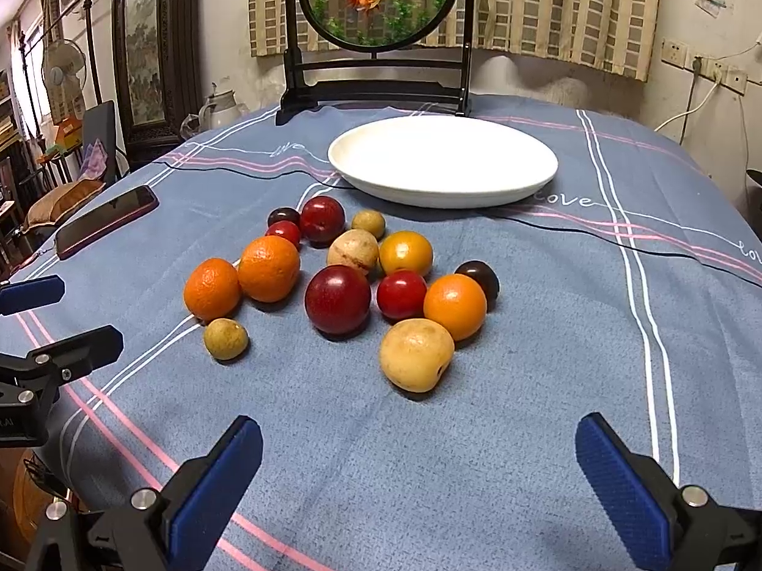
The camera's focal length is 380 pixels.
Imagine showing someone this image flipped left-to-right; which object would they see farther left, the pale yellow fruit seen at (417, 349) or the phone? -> the pale yellow fruit
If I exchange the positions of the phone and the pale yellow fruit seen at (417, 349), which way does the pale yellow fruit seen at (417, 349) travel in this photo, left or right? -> left
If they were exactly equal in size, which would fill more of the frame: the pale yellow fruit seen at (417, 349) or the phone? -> the pale yellow fruit
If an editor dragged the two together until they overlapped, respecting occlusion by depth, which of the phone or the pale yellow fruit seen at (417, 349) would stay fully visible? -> the pale yellow fruit
